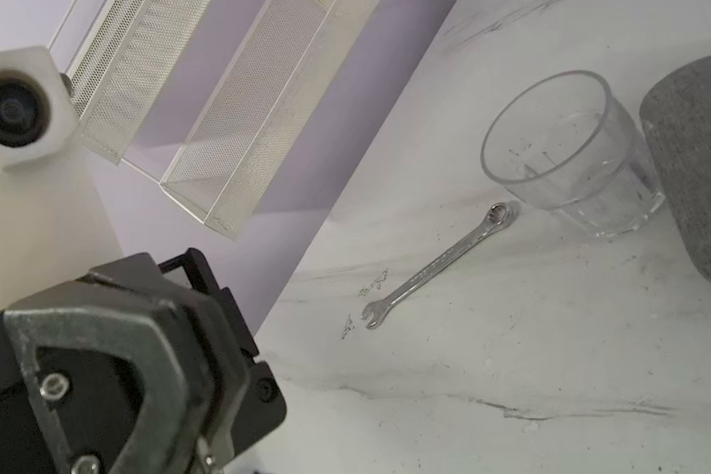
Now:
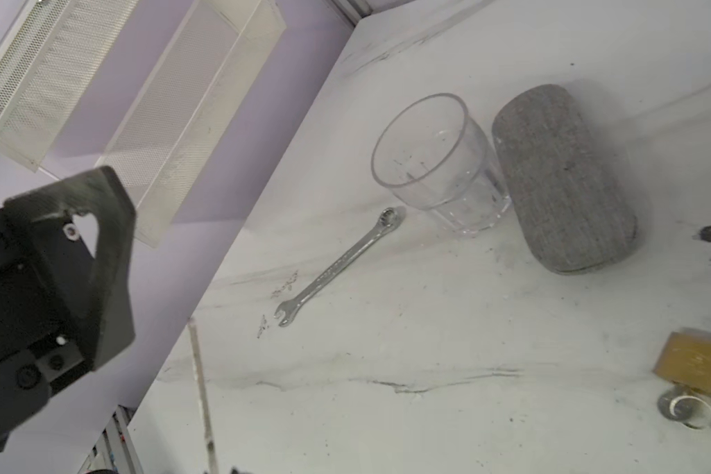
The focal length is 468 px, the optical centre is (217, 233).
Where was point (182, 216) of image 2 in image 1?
[263, 206]
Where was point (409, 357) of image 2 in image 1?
[522, 377]
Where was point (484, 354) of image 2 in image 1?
[623, 385]
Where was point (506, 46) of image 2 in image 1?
[659, 7]
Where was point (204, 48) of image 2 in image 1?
[289, 30]
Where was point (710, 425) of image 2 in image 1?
out of view
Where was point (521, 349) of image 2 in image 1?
[676, 383]
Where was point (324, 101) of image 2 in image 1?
[421, 80]
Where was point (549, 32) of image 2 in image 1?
out of view
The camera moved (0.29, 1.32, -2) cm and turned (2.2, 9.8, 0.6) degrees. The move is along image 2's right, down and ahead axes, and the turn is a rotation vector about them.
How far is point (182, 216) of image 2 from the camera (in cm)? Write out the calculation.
Match in image 1: (263, 206)
Lens distortion: small
Without the rotation = (263, 206) rotated by (-2.2, -9.8, -0.6) degrees = (183, 224)
Shift in y = 224 - 216 = 8 px, too small to triangulate
Estimated depth: about 73.5 cm
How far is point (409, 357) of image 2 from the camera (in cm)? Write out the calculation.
Match in image 1: (522, 377)
Lens distortion: small, but non-square pixels can throw off triangulation
Estimated depth: about 38.7 cm
